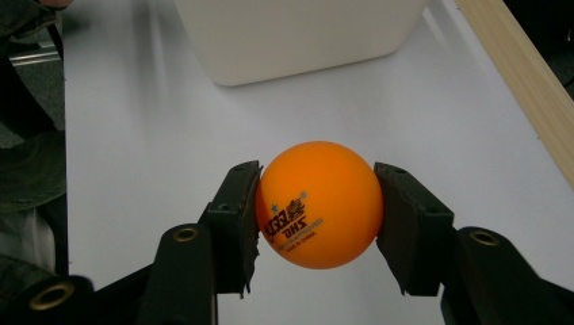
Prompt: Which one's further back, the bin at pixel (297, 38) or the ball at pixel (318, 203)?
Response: The bin.

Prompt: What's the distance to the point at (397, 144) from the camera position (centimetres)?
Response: 32.5 cm.

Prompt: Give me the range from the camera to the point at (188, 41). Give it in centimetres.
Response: 35.9 cm.

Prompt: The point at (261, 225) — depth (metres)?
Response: 0.087 m.

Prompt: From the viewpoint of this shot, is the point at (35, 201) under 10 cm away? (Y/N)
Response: N.

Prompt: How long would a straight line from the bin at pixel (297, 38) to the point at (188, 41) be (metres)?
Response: 0.155 m.

